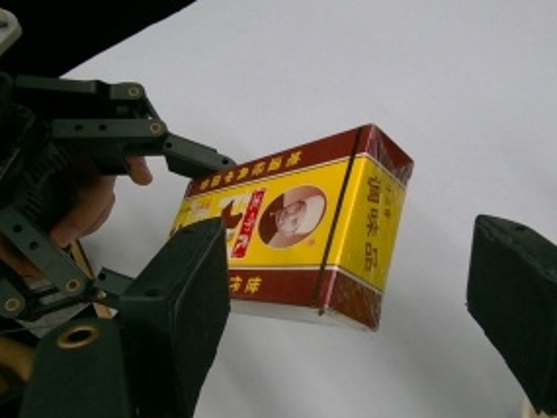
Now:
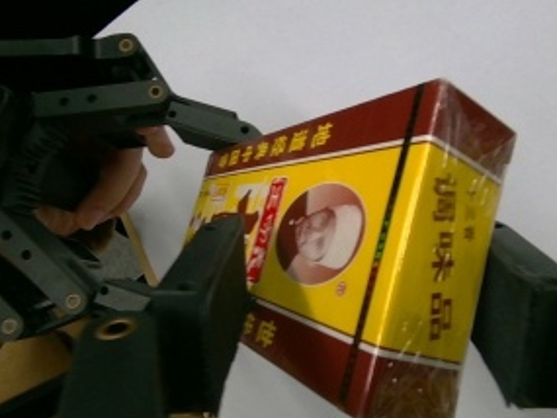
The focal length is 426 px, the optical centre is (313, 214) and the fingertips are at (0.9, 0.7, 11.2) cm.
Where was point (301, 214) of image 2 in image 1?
[279, 208]
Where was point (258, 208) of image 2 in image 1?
[242, 210]
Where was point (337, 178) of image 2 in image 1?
[306, 182]
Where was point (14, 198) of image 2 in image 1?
[24, 200]
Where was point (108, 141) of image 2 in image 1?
[97, 166]
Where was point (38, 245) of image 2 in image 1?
[45, 238]
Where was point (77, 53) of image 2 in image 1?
[94, 93]
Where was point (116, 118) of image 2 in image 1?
[117, 145]
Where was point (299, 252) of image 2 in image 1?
[279, 230]
